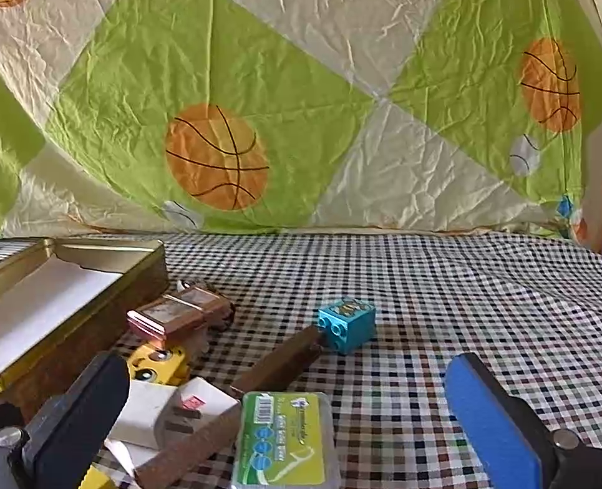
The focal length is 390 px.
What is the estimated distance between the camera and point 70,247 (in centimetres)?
45.1

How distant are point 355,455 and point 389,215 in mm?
418

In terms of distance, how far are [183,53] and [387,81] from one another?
0.297 metres

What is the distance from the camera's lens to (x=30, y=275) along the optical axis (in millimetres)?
405

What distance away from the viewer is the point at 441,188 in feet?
1.804

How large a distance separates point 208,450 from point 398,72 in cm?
51.5

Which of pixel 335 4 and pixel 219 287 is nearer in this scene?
pixel 219 287

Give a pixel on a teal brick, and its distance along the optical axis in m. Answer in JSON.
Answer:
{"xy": [346, 325], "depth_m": 0.293}

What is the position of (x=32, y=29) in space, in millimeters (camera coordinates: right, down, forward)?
(-448, -364, 450)

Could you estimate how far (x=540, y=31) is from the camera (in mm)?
467

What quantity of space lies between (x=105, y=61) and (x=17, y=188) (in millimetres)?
292

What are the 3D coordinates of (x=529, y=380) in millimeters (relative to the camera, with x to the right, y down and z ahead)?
(180, 105, 247)

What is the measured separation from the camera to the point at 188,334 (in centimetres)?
26.4

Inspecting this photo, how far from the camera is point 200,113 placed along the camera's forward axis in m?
0.515

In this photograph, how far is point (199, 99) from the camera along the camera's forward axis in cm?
50.8

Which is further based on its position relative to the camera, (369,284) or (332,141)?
(332,141)

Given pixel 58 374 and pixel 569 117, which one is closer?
pixel 58 374

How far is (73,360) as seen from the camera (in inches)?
9.65

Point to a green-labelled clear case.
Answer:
(287, 448)
